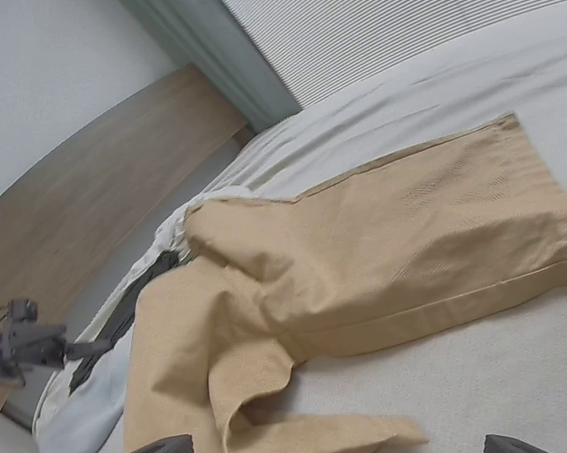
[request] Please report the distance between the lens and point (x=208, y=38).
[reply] 125 cm or so.
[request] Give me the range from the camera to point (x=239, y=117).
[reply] It's roughly 149 cm from the lens.
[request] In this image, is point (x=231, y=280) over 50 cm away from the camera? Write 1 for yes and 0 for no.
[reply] 0
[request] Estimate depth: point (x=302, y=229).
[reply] I'd say 38 cm.
